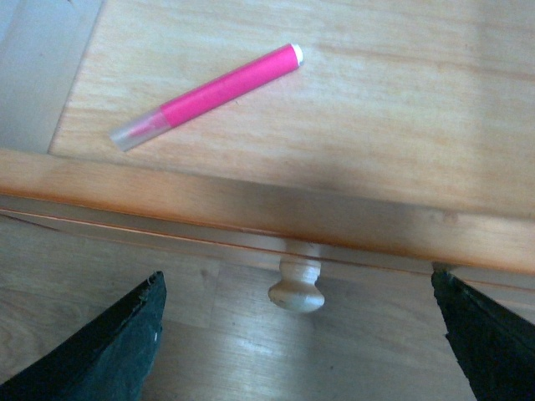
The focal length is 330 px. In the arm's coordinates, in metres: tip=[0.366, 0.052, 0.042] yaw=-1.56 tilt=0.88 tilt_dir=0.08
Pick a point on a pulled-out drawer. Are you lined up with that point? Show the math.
Pulled-out drawer: pixel (351, 213)
Going straight down, the gripper lands at: (293, 293)
Gap right in the image ≈ 0.015 m
Gap up in the image ≈ 0.015 m
Image right, in the arm's axes = (cos(yaw), sin(yaw)) = (cos(-1.56), sin(-1.56)) = (0.011, -1.000)
Image up, in the arm's axes = (-sin(yaw), cos(yaw)) = (1.000, 0.011)
Move = gap right × image right + gap up × image up = 0.015 × (0.011, -1.000) + 0.015 × (1.000, 0.011) = (0.015, -0.015) m
Target = tip + move = (0.366, 0.052) + (0.015, -0.015) = (0.381, 0.037) m
Distance to move = √(0.015² + (-0.015)²) = 0.021 m
Lined up (within 0.02 m)? 0.021 ≥ 0.02, so no
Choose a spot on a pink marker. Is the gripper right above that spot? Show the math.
Pink marker: pixel (213, 93)
Going straight down, the gripper lands at: (293, 293)
Gap right in the image ≈ -0.047 m
Gap up in the image ≈ 0.121 m
Image right, in the arm's axes = (cos(yaw), sin(yaw)) = (cos(-1.56), sin(-1.56)) = (0.011, -1.000)
Image up, in the arm's axes = (-sin(yaw), cos(yaw)) = (1.000, 0.011)
Move = gap right × image right + gap up × image up = -0.047 × (0.011, -1.000) + 0.121 × (1.000, 0.011) = (0.120, 0.048) m
Target = tip + move = (0.366, 0.052) + (0.120, 0.048) = (0.486, 0.100) m
Distance to move = √(0.120² + 0.048²) = 0.129 m
Lined up (within 0.02 m)? 0.129 ≥ 0.02, so no
